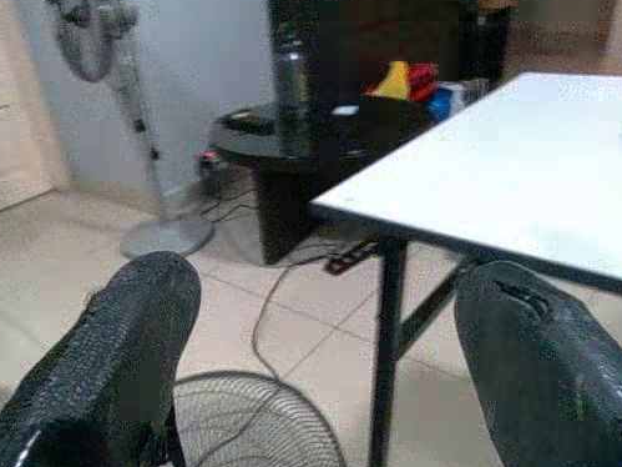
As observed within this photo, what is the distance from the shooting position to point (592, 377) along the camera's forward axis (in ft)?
0.21

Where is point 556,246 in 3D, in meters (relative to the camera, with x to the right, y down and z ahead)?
(0.206, 0.011, 0.441)

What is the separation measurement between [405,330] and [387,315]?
0.276 ft

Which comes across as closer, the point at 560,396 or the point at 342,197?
the point at 560,396

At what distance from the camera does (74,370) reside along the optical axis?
2.39 inches

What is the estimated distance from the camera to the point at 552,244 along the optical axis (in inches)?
17.46

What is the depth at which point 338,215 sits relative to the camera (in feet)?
1.71

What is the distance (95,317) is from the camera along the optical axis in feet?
0.23

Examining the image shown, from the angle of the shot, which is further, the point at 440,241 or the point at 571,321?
the point at 440,241

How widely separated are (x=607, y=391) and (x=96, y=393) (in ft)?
0.20

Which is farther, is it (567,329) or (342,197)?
(342,197)

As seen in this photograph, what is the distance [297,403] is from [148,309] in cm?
61.4

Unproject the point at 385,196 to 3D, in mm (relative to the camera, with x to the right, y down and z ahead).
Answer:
(79, -39, 550)

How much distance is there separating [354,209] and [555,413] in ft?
1.49

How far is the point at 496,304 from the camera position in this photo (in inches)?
3.37

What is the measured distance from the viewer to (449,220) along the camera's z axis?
19.52 inches

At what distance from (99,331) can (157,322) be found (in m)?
0.01

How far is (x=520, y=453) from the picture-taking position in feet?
0.25

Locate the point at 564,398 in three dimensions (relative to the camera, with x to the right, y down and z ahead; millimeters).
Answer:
(33, 21, 68)

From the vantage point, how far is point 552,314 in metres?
0.07

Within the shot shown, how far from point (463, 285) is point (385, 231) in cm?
39.0
